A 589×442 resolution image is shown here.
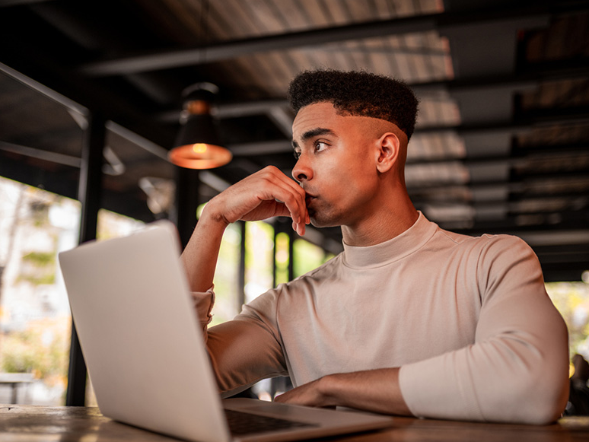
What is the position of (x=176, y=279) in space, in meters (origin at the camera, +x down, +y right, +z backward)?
(0.07, -0.15, -0.65)

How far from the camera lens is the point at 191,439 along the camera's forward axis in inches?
28.1

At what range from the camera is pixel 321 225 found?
1.47m

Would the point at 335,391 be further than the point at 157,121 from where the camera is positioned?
No

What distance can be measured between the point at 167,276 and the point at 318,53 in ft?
13.0

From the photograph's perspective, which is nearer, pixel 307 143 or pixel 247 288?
pixel 307 143

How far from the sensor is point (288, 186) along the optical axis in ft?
4.43

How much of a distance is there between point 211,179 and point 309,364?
5.17 metres

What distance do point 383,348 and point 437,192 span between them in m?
7.43

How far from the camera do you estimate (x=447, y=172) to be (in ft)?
24.9

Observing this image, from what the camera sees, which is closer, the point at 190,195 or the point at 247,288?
the point at 190,195

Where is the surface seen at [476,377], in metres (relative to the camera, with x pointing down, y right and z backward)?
(0.28, 0.32, -0.91)

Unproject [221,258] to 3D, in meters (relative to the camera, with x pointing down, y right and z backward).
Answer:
(0.49, -0.96, -6.80)

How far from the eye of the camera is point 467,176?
6957 millimetres

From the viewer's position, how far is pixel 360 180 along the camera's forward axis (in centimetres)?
145

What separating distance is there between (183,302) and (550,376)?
0.66m

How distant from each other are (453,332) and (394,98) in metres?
0.74

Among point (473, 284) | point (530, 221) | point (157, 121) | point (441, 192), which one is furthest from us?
point (530, 221)

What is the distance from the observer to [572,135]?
6213mm

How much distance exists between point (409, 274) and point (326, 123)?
1.59 feet

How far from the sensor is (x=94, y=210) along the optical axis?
4.04m

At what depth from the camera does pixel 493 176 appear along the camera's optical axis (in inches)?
254

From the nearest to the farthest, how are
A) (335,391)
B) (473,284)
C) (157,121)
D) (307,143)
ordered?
1. (335,391)
2. (473,284)
3. (307,143)
4. (157,121)
